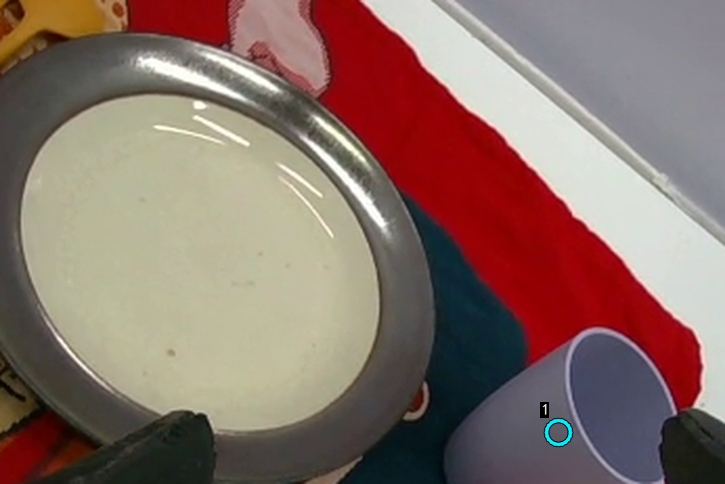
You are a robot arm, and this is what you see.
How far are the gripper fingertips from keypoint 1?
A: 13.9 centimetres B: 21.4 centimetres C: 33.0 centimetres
B: 21.4 centimetres
